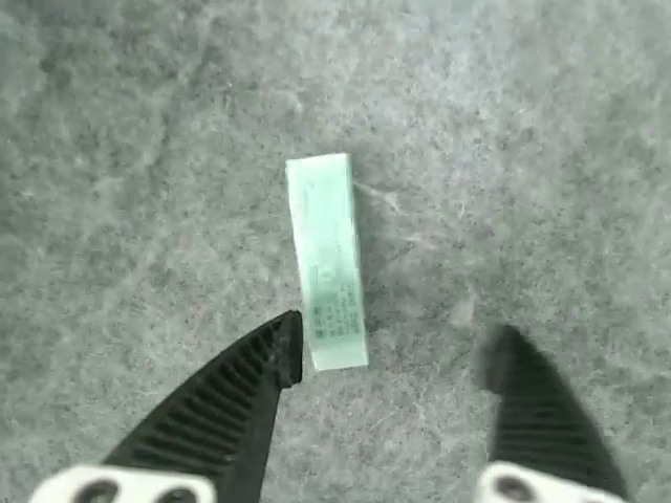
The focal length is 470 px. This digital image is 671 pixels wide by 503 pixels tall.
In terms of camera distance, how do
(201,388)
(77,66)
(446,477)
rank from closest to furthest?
1. (201,388)
2. (77,66)
3. (446,477)

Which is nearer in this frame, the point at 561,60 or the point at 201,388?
the point at 201,388

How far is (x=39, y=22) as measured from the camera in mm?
129

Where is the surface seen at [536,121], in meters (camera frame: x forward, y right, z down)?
(0.137, 0.055, -0.038)

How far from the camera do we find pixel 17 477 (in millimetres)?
150

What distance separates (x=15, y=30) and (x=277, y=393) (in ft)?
0.40

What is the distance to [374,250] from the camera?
0.14 metres

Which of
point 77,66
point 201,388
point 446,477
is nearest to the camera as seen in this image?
point 201,388

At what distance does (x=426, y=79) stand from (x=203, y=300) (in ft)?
0.30

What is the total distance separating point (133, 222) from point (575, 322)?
0.446 ft

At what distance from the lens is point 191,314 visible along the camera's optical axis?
14.3 centimetres

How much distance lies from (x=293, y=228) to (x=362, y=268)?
2.4 cm

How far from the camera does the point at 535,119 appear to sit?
13.7 centimetres

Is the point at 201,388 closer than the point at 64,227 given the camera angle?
Yes

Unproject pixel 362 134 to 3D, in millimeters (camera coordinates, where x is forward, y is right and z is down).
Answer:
(136, 5, -34)

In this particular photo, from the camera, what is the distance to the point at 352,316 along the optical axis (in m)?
0.14

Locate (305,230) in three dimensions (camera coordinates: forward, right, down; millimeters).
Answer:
(135, -12, -6)

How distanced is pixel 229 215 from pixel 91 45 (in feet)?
0.19

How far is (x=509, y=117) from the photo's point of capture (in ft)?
0.45

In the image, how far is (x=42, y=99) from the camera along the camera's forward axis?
13.2 centimetres

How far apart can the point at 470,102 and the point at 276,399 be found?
96 mm

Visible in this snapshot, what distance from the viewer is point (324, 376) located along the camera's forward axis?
0.483 feet
